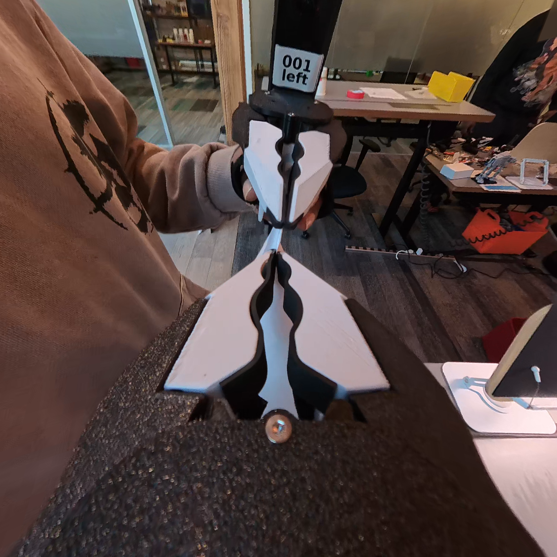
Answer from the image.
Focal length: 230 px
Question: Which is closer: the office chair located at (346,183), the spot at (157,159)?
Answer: the spot at (157,159)

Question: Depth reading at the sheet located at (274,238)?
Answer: 14.7 centimeters

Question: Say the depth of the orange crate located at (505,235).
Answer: 184.8 centimeters

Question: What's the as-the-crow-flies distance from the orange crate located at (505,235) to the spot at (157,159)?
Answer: 248.9 centimeters

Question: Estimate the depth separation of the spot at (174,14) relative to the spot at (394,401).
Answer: 463.3 centimeters

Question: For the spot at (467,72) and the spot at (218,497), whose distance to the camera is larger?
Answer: the spot at (467,72)

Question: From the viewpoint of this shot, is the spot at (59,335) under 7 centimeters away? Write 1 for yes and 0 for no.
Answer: 0

